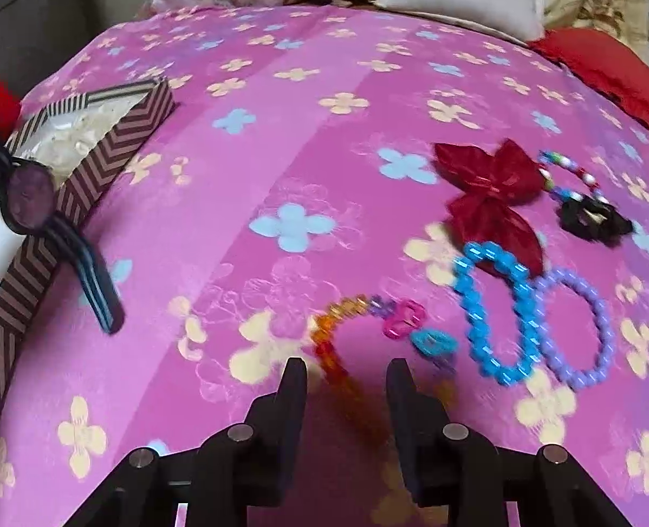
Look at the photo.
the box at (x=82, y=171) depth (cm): 18.3
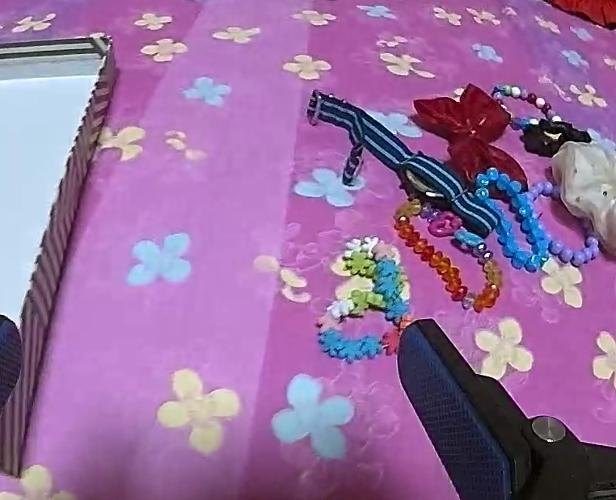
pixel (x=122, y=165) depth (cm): 30.3
